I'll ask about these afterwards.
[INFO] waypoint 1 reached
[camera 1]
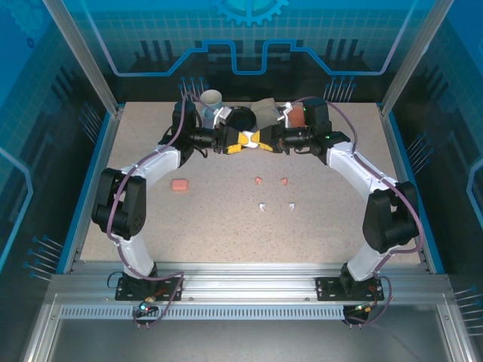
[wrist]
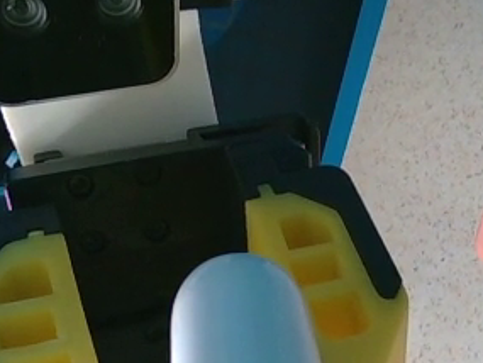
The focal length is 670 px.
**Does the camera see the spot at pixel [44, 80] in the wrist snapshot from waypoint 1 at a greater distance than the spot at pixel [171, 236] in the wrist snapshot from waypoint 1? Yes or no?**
No.

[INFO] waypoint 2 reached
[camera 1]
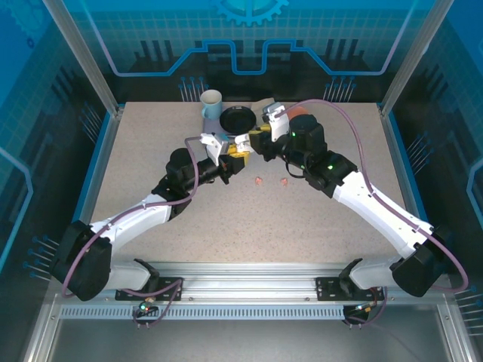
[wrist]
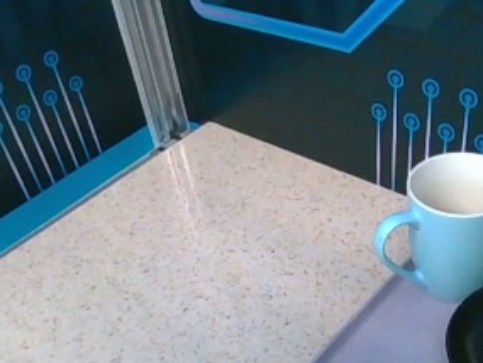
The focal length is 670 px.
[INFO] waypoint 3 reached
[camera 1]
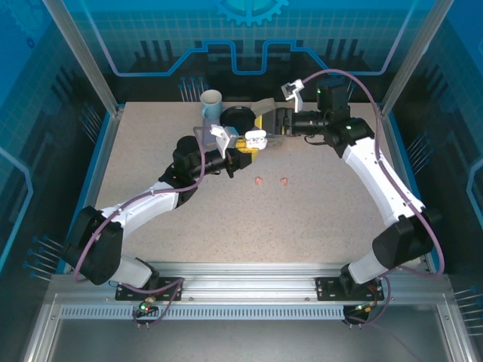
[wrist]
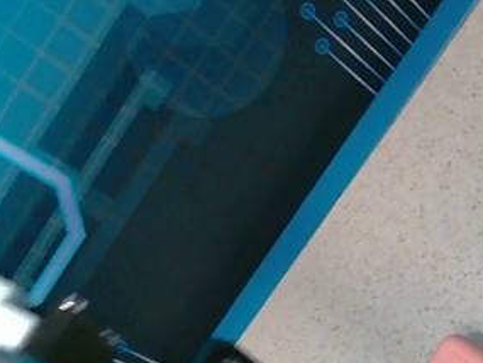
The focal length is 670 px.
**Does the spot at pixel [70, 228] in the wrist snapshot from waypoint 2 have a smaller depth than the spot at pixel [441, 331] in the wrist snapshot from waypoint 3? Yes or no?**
No.

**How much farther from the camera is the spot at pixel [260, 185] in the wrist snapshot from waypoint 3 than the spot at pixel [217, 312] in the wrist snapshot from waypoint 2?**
22.4 centimeters.

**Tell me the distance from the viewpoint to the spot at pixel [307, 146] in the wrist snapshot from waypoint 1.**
18.1 centimeters.

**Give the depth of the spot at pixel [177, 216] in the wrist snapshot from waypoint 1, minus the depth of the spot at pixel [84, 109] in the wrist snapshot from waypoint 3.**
-54.9 centimeters.

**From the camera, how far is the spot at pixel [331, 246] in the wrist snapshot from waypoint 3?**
72.0 centimeters.

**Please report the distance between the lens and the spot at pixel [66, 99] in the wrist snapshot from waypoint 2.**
79.9 centimeters.

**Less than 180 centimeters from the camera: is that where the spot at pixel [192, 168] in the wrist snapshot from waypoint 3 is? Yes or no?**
Yes.

